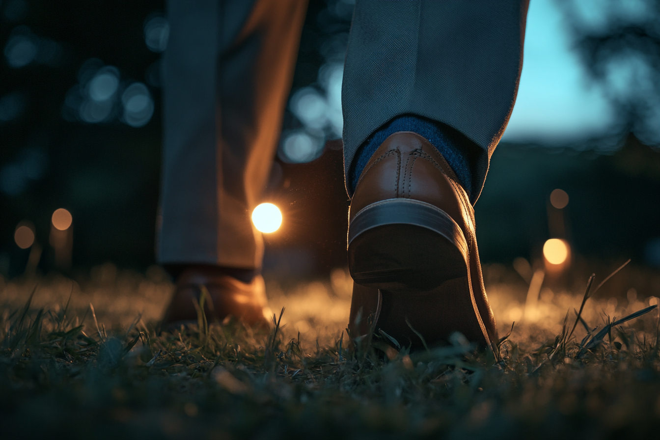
**Tell me the distance from the camera to the shoe heel at (x=404, y=246).**
0.323 metres

**Which lies at a shorter distance from the camera: the brown dress shoe on ground at (x=415, y=249) or the blue sock at (x=426, y=132)?**
the brown dress shoe on ground

**the depth at point (x=428, y=51)?**
0.375 metres

